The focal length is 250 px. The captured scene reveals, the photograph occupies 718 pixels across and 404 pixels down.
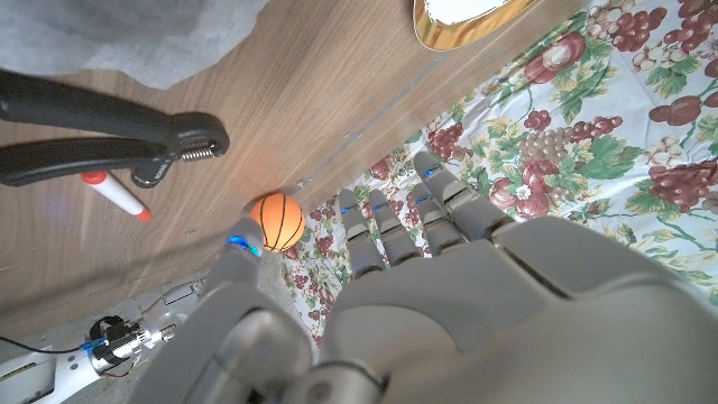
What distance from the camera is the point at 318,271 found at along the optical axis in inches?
37.61

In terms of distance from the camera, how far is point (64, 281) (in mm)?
432

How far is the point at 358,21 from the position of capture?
0.227m

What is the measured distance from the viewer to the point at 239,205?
50.6 centimetres

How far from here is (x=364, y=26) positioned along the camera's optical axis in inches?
9.27

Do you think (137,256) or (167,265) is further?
(167,265)

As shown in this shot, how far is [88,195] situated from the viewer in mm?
264

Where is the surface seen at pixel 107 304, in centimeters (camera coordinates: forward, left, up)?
(71.0, 72.2, -23.7)

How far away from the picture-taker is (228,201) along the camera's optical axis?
0.456 meters

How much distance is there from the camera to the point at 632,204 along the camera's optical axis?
1.519 feet

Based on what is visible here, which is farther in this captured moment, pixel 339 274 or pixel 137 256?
pixel 339 274

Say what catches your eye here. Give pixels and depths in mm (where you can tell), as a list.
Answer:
- orange ball [276,220]: 495 mm
- black hand-grip exerciser [101,128]: 176 mm
- gold-rimmed paper plate [466,11]
- red-capped white marker [118,196]: 265 mm

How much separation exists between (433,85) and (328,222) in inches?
22.01

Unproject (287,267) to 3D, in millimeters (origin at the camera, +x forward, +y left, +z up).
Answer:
(1021, 295, -201)

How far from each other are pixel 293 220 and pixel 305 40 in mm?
345

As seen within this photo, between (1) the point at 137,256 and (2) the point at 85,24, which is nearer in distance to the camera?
(2) the point at 85,24

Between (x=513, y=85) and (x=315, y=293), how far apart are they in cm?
86.7

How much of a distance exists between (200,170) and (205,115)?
0.357ft
